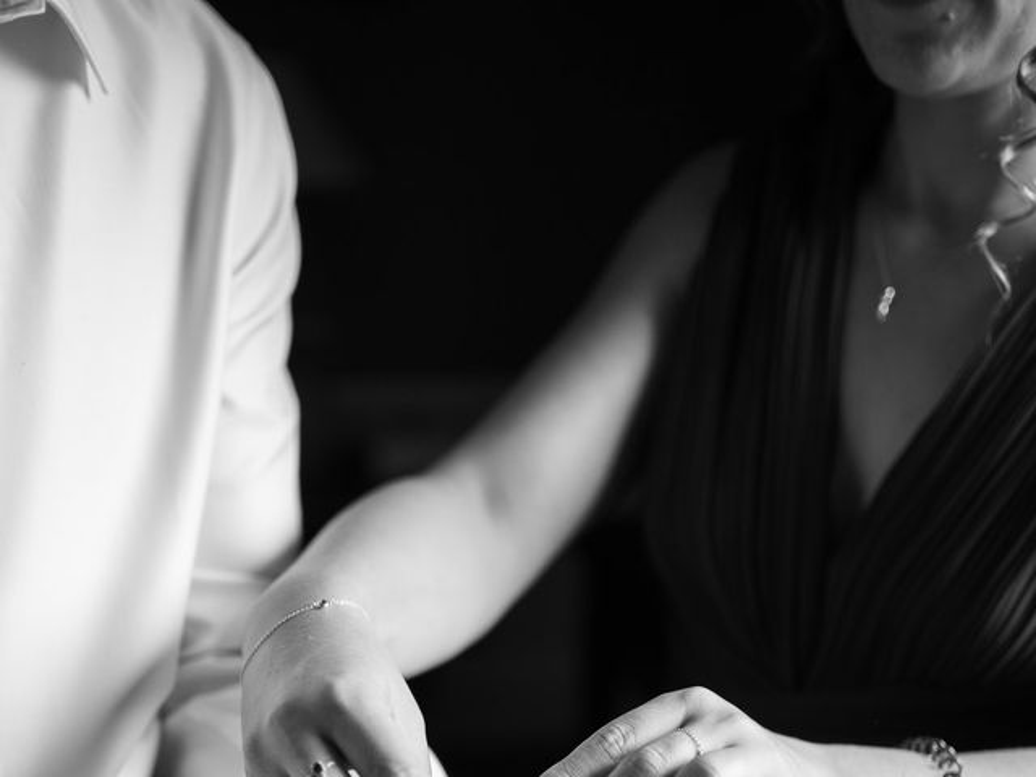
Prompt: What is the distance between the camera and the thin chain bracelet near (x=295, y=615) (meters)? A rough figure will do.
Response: Approximately 1.1 m

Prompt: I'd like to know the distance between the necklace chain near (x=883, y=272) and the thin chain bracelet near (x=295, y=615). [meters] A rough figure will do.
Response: Approximately 0.4 m

